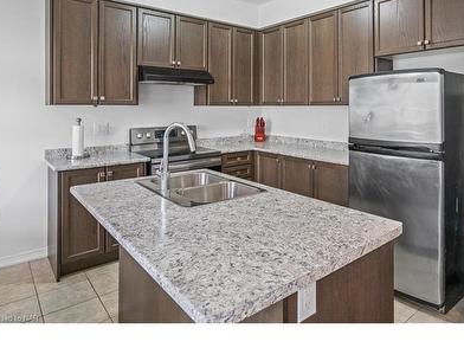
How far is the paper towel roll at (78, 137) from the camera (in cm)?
293.6
